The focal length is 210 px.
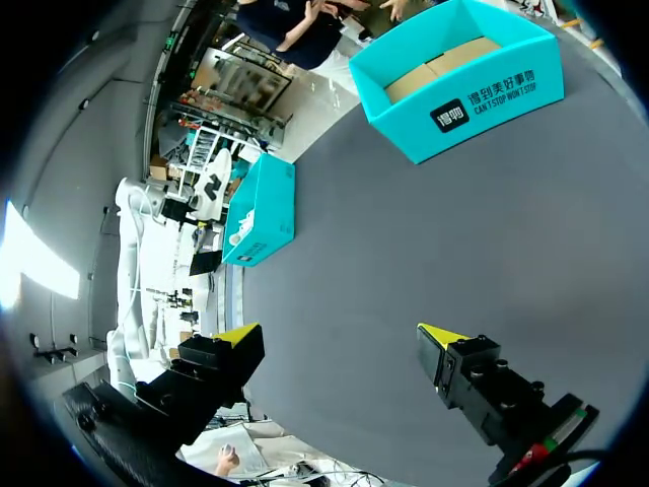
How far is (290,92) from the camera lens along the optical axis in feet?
11.894

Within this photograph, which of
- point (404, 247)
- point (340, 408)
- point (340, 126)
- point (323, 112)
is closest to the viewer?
point (404, 247)

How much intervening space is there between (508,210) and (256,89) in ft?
18.147

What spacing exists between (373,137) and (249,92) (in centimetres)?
520.5

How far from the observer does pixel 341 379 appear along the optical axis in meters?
0.410

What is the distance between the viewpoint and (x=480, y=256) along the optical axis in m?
0.263

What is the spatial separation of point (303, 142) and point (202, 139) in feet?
5.879

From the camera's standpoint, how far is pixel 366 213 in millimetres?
442

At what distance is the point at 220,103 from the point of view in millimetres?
2351

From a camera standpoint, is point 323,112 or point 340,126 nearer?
point 340,126

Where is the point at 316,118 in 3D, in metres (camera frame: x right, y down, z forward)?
(-0.317, -1.771, 2.466)

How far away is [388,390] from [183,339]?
457.7cm

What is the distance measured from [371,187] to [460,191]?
199mm

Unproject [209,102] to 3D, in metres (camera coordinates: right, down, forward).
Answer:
(-2.001, -2.243, 2.209)

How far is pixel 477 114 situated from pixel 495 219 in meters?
0.171

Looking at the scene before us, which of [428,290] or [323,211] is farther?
[323,211]

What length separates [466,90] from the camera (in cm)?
19.7

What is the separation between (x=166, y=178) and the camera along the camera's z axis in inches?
132.51

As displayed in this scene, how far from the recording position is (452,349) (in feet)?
0.213

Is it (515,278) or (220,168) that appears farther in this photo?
(220,168)

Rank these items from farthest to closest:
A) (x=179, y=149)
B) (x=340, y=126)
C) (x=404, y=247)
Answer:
(x=179, y=149) > (x=340, y=126) > (x=404, y=247)

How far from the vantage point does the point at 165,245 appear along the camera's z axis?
3.184 metres

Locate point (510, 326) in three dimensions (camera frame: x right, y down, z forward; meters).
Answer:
(0.233, 0.105, 0.209)
